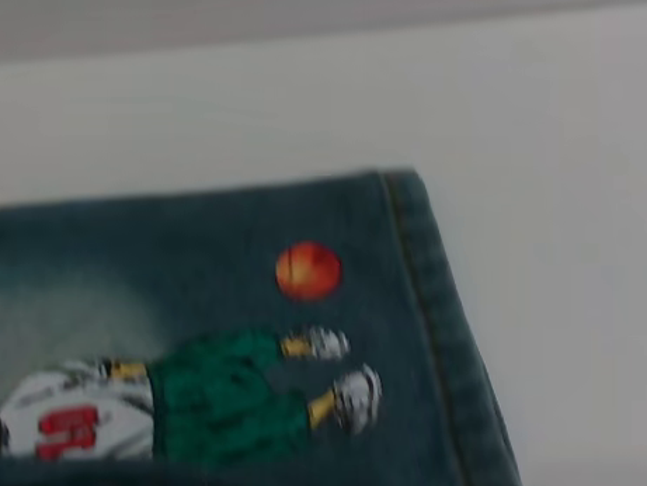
- What's the range from the camera to the spot at pixel [536, 260] (inches)? Round it.
- roughly 13 in
- Which is nearer in depth, the spot at pixel [646, 438] or the spot at pixel [320, 104]?
- the spot at pixel [646, 438]
- depth of the spot at pixel [14, 217]
Answer in inches. Round it.
- roughly 14 in
- Can you tell how far the spot at pixel [181, 454] is from the camera (inches)? Round it.
- roughly 11 in
- If I'm looking through this camera, how far away is the spot at pixel [131, 155] (inches)? Round it.
- roughly 16 in
